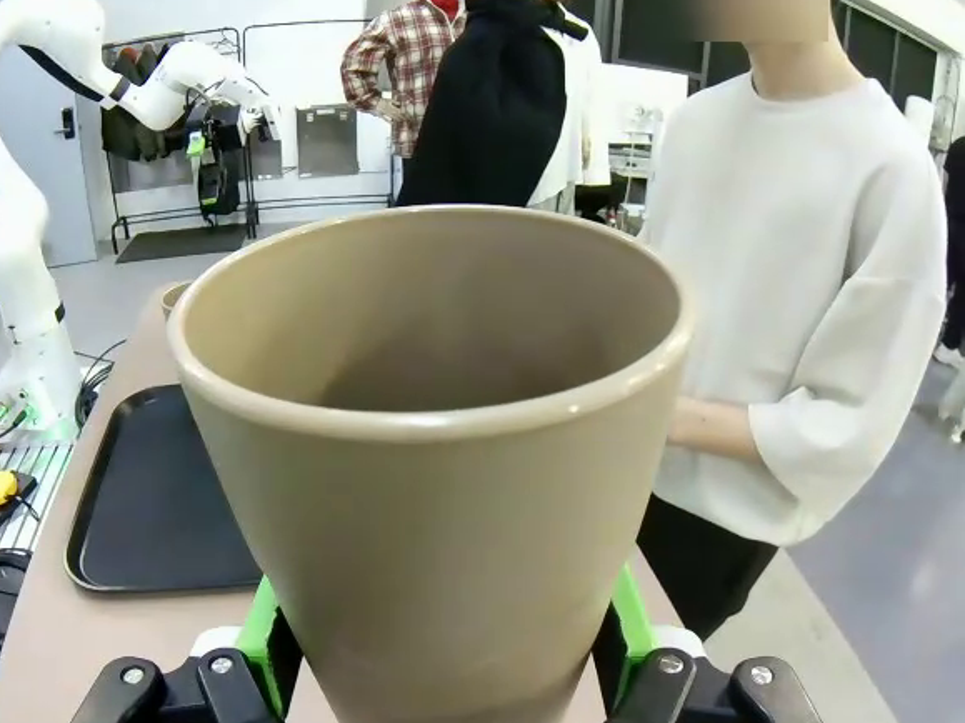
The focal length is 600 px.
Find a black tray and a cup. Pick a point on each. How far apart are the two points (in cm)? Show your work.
Black tray: pixel (155, 530), depth ≈ 54.1 cm
Cup: pixel (429, 388), depth ≈ 13.6 cm
Gap in the image plane ≈ 30.1 cm
Depth gap = 54.1 - 13.6 = 40.5 cm
Straight-line distance = √(gap in the image plane² + depth gap²) = √(30.1² + 40.5²) = 50.5 cm
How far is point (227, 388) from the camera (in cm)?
6.6
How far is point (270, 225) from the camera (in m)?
4.087
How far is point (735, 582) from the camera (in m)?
0.693
